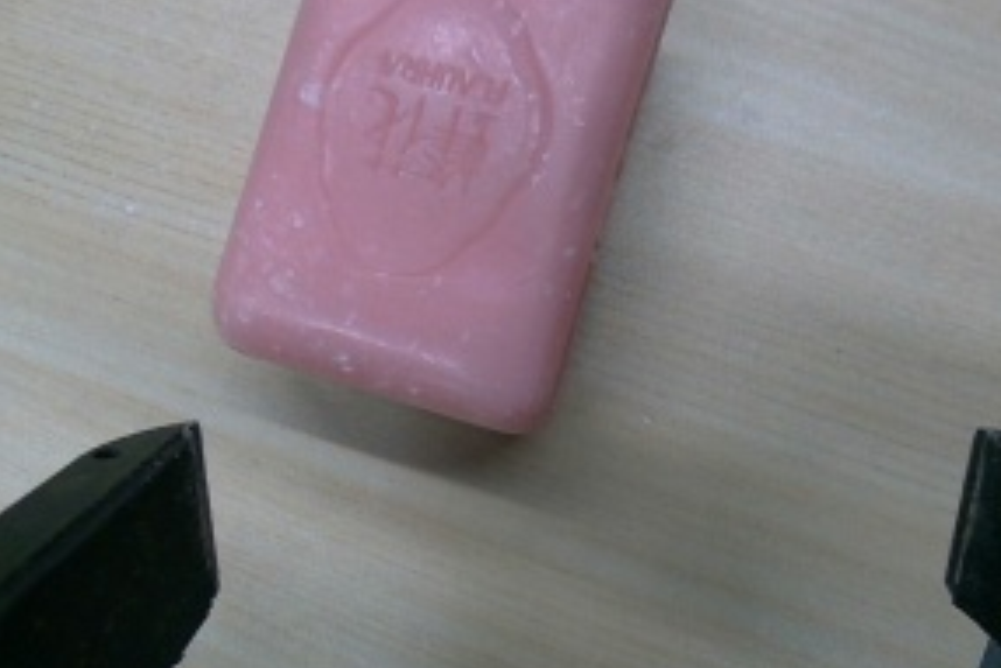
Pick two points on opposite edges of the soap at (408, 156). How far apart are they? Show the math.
Real size ≈ 5.1 cm
Endpoints: (268, 115), (603, 214)
Apparent size = √((603 - 268)² + (214 - 115)²) = 349 px
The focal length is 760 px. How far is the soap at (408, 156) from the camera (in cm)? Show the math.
Depth = focal length × real size / apparent size = 760 × 5.1 / 349 = 11.1 cm
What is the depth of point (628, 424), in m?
0.134
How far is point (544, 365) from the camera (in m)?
0.108
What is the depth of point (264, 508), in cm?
13.7
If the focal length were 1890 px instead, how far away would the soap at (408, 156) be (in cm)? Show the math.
Depth = focal length × real size / apparent size = 1890 × 5.1 / 349 = 27.6 cm
